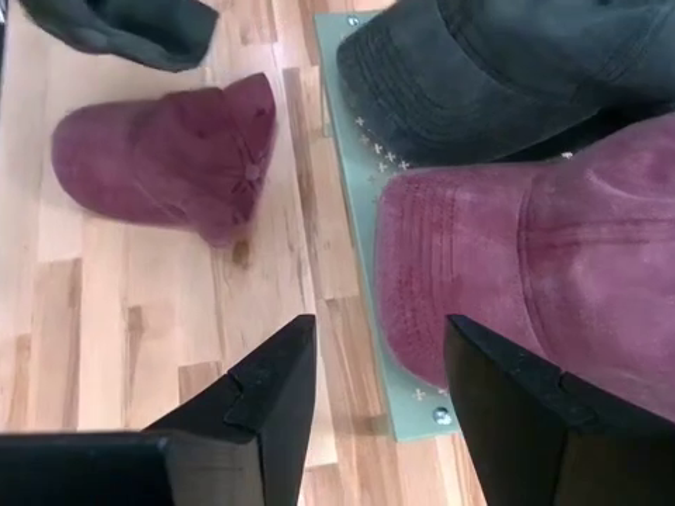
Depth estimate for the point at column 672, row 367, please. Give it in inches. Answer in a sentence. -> The camera sees the point at column 672, row 367 at a depth of 7.9 in.
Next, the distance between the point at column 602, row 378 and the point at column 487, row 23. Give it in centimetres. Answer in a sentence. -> As the crow flies, the point at column 602, row 378 to the point at column 487, row 23 is 18.6 cm.
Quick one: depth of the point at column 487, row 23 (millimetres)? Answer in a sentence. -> The point at column 487, row 23 appears at a camera distance of 232 mm.
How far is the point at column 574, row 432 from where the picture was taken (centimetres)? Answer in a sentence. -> Along the camera's viewing axis, the point at column 574, row 432 is 5.6 cm out.
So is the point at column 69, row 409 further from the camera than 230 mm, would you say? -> Yes.
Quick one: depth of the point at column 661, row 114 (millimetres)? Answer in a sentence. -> The point at column 661, row 114 sits 240 mm from the camera.
